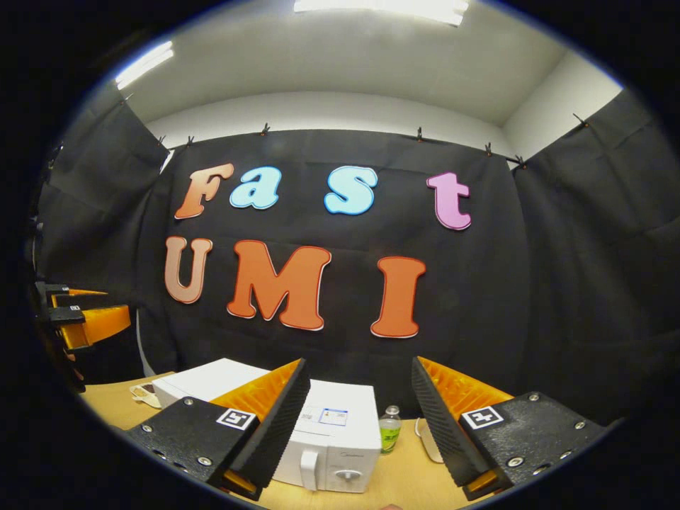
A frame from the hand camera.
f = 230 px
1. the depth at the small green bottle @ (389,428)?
About 36.6 cm
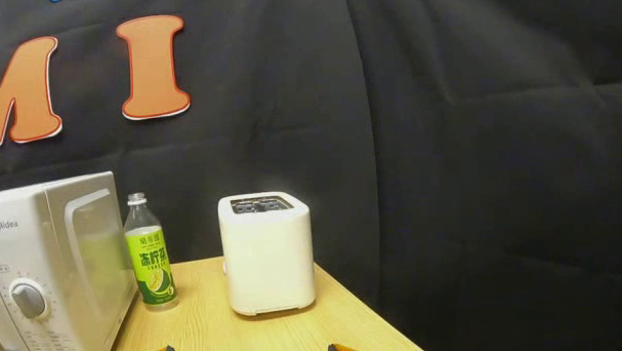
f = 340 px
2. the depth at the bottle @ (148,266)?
About 44.8 cm
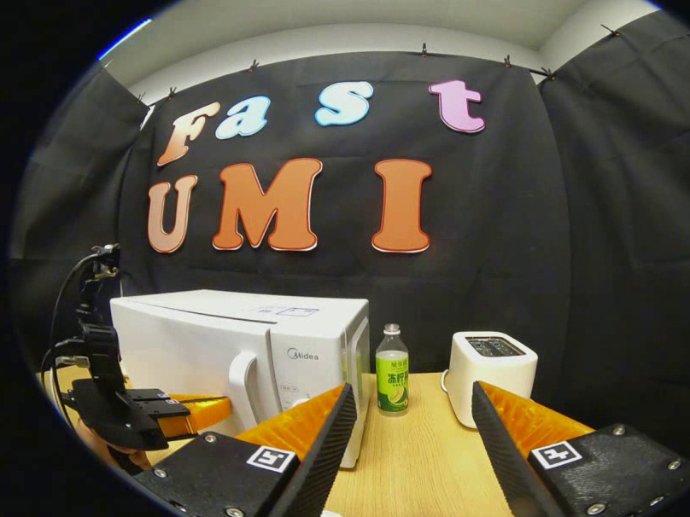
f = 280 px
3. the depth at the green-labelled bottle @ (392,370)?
About 45.2 cm
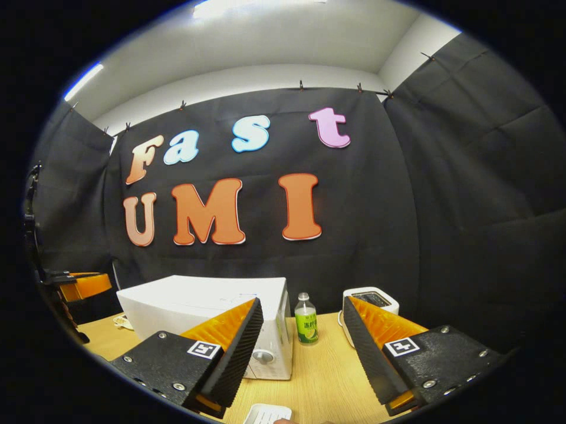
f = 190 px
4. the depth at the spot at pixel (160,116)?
About 89.6 cm
